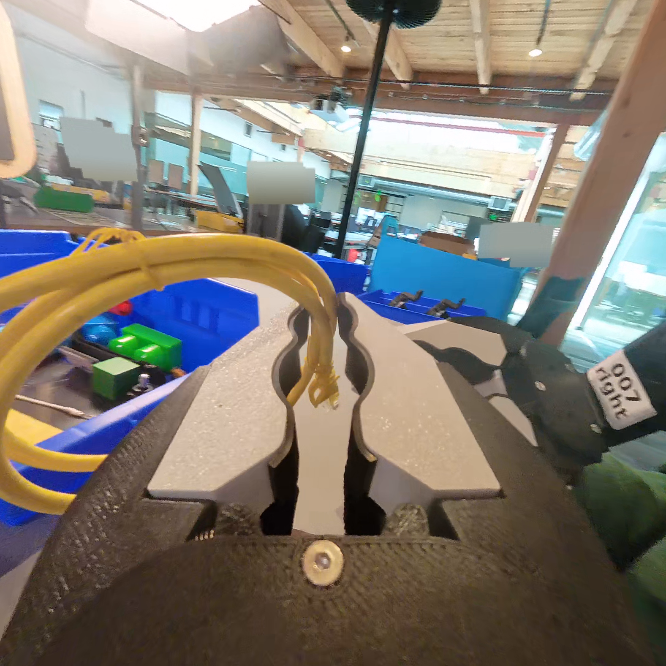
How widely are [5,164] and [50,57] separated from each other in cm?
638.5

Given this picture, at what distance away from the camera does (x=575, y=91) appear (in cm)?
426.1

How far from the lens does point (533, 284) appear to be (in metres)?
3.035

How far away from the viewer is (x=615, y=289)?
14.946ft

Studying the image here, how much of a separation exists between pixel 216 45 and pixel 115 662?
34.79 inches

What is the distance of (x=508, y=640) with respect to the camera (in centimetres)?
4.4

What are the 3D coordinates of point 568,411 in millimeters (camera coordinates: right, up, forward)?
(135, -46, 201)

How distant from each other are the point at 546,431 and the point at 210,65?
871 mm

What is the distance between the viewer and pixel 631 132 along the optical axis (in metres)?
1.332

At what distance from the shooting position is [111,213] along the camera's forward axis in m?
2.141

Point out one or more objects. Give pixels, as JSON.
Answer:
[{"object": "yellow Ethernet cable", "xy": [162, 274]}]

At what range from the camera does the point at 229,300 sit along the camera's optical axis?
324 millimetres

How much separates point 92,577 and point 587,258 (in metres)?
1.819

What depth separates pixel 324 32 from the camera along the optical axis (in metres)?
4.936

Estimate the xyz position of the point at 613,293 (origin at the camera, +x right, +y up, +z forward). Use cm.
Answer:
(365.7, 51.1, 457.5)
